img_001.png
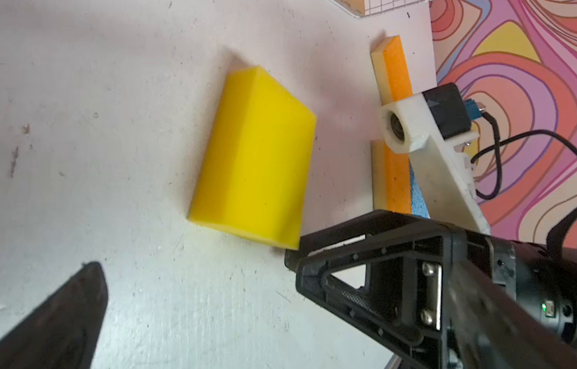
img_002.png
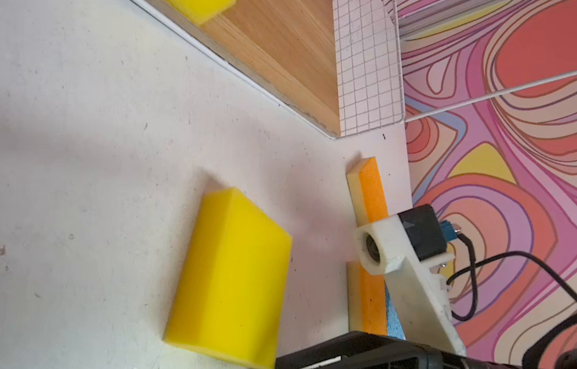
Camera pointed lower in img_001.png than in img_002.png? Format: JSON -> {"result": "yes"}
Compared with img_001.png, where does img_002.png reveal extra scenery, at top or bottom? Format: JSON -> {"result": "top"}
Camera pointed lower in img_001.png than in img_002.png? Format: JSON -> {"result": "yes"}
